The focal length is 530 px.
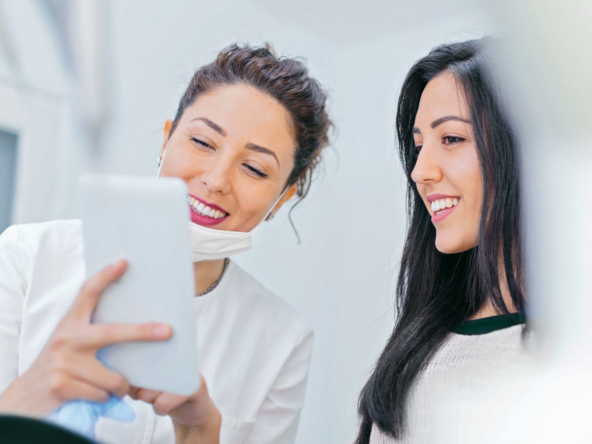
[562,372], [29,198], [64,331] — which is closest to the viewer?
[64,331]

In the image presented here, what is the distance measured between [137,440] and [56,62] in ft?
1.76

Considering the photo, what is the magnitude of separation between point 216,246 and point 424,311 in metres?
0.32

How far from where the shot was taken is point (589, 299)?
1.98 feet

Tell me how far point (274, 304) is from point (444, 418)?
43 centimetres

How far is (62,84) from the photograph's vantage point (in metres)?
0.65

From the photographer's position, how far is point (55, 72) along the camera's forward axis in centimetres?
66

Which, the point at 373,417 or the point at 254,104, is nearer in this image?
the point at 373,417

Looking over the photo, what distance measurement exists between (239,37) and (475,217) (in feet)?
2.05

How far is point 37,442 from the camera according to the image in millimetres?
397

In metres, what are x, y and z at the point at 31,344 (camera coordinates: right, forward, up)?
(-0.37, 0.75, -0.17)

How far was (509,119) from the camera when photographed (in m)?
0.66

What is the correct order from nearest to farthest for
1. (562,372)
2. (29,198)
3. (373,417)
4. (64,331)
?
1. (64,331)
2. (562,372)
3. (373,417)
4. (29,198)

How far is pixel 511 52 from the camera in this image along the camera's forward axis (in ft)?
2.26

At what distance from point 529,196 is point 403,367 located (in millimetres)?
267

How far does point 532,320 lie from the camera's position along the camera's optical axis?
616 mm

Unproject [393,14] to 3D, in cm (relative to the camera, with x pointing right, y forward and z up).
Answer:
(16, 86, 34)

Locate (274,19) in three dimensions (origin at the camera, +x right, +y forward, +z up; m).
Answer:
(-0.04, 1.03, 0.39)

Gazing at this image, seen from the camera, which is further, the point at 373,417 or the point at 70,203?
the point at 70,203

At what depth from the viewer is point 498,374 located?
1.98ft

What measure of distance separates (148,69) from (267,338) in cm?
52

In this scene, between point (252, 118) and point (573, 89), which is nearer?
point (573, 89)

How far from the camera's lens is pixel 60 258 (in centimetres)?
78
